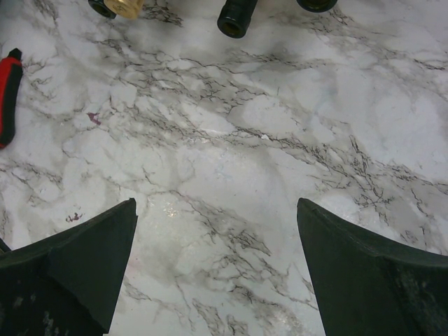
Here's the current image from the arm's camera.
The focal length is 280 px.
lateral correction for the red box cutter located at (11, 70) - left
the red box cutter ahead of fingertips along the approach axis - 29 centimetres
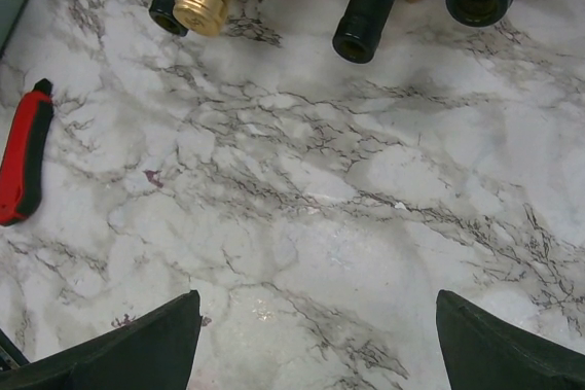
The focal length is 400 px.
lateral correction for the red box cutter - left
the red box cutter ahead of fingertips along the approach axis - 25 centimetres
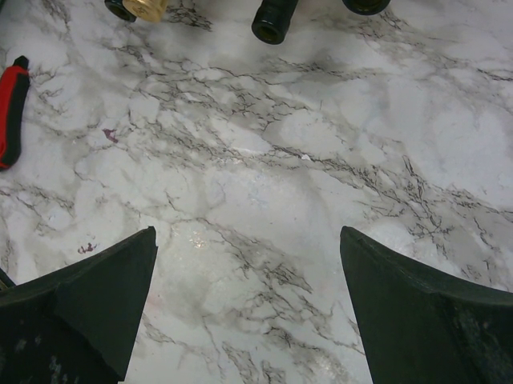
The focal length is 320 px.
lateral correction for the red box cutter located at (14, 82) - left
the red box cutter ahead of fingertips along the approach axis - 28 centimetres
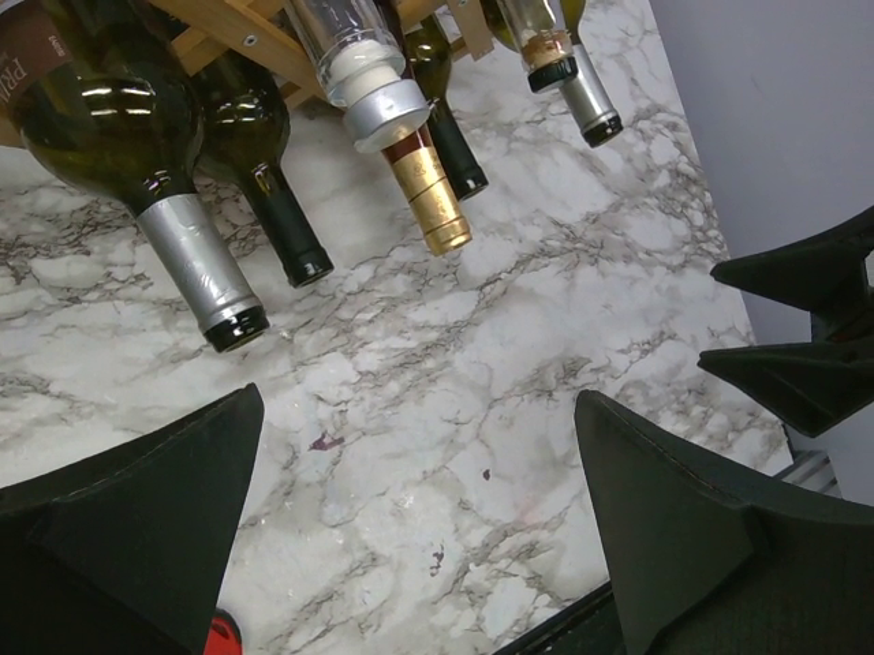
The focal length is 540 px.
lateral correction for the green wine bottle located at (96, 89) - left
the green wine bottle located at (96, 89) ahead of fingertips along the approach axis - 13 centimetres
